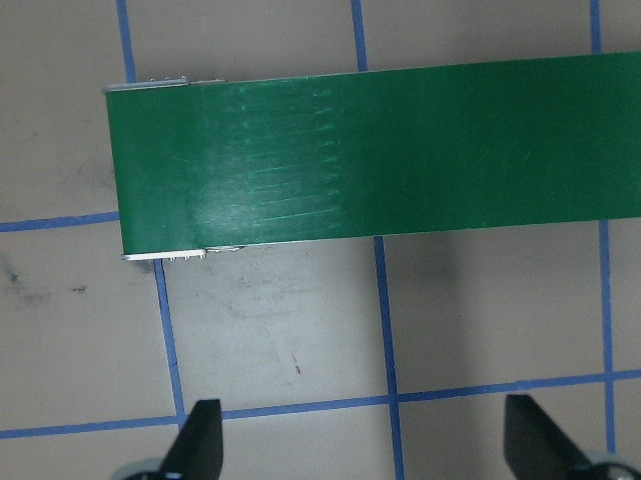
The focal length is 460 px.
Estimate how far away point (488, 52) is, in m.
0.48
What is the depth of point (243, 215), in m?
0.43
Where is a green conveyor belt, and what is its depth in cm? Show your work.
Location: (522, 142)
Edges: (373, 72), (385, 234)
Apparent size = sqrt((385 - 373)**2 + (234 - 72)**2) = 162 px
Physical size ~ 14.8 cm
Distance = focal length * physical size / apparent size = 460 * 14.8 / 162 = 42.0 cm
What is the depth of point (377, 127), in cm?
42.4
